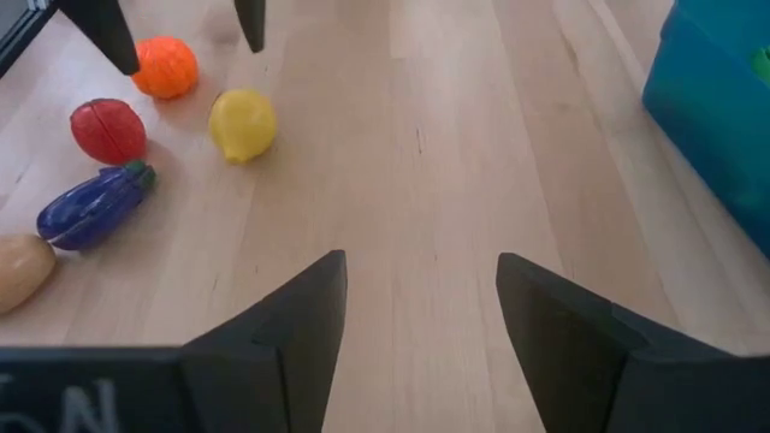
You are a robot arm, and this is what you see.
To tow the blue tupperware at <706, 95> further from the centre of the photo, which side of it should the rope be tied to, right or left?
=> right
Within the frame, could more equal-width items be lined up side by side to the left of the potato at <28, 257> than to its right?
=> no
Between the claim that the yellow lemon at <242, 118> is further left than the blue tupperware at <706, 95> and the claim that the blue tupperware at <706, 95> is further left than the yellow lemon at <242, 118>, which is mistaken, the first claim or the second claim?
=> the second claim
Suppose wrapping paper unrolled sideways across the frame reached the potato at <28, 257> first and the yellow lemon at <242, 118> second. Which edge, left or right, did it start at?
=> left
